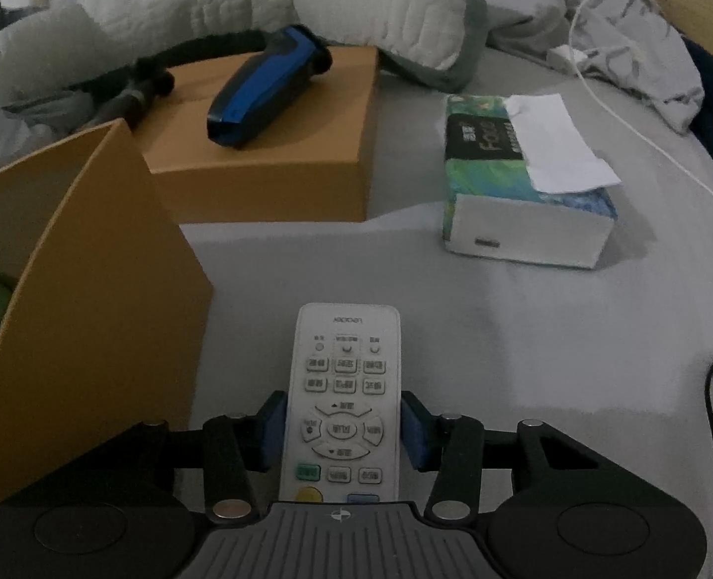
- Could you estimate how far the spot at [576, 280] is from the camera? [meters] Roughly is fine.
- Maybe 0.19 meters.
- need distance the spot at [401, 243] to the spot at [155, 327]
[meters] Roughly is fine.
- About 0.14 meters, straight-line.
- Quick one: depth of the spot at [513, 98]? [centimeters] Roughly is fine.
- Close to 23 centimeters.
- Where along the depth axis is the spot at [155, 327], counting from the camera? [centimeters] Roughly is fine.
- 13 centimeters from the camera.
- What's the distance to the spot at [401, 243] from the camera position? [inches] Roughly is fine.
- Depth: 8 inches.
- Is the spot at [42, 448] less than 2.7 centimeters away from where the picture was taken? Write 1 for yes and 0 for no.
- 0
